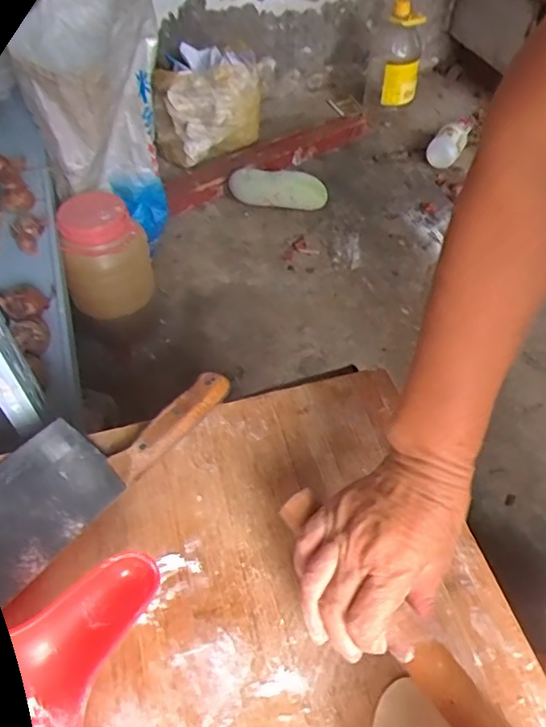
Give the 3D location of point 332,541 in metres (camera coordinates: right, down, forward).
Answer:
(0.037, 0.109, 0.343)

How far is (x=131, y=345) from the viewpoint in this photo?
1.17 metres

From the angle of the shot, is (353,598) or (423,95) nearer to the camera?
(353,598)

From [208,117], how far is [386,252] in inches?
25.39

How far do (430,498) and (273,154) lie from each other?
1.45 metres

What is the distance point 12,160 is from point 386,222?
93.6 cm

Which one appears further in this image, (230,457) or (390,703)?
(230,457)

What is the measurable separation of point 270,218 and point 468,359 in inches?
49.44

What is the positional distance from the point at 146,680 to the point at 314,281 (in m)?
1.09

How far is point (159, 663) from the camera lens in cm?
37.0

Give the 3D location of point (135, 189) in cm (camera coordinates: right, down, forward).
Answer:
(-30.0, -38.2, 123.4)

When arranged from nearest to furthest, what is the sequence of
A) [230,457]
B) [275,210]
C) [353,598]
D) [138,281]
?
[353,598] → [230,457] → [138,281] → [275,210]

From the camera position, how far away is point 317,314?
1272 millimetres

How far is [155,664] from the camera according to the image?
1.214 feet

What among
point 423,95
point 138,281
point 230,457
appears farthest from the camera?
point 423,95

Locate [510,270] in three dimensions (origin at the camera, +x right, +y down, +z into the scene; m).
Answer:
(0.124, -0.049, 0.295)

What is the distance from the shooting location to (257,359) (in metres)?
1.18

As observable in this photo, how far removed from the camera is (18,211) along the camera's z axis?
0.98 m

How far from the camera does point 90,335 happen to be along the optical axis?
112.9 cm

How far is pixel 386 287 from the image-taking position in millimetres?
1355

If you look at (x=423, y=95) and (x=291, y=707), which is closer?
(x=291, y=707)

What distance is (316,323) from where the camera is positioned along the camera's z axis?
1.25 m

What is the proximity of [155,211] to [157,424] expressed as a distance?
3.113 ft
